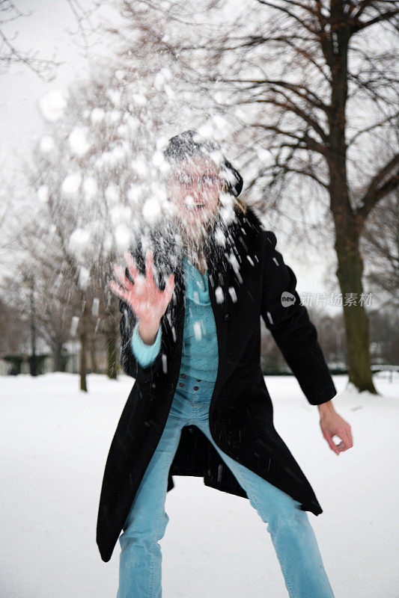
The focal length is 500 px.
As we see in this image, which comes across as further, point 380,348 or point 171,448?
point 380,348

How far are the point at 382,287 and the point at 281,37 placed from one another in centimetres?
1815

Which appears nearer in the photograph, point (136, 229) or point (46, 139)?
point (136, 229)

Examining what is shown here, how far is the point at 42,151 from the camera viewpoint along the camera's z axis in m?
3.64

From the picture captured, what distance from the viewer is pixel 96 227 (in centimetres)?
404

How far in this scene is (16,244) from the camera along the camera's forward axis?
8289 millimetres

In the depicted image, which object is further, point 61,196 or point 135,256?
point 61,196

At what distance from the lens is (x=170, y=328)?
1740 mm

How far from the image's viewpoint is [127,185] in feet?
12.9

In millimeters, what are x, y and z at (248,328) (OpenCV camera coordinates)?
(181, 110, 1853)

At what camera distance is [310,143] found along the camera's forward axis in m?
9.92

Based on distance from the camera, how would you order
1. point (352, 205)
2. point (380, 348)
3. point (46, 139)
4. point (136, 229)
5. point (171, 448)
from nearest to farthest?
1. point (171, 448)
2. point (136, 229)
3. point (46, 139)
4. point (352, 205)
5. point (380, 348)

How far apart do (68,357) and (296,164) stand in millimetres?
30295

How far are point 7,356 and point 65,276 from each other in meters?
29.8

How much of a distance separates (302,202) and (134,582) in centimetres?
1011

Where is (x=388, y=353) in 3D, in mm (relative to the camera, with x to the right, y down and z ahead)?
(16439, 4711, 43188)

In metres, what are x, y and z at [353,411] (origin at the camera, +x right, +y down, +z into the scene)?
(2.72, 1.99, 8.79)

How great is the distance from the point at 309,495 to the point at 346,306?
9.81 meters

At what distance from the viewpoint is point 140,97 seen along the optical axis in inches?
168

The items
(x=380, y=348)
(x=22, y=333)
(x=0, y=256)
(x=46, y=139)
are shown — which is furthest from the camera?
(x=380, y=348)

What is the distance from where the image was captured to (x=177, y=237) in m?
1.92

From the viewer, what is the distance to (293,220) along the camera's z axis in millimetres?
10641

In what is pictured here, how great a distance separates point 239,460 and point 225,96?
7.71 meters
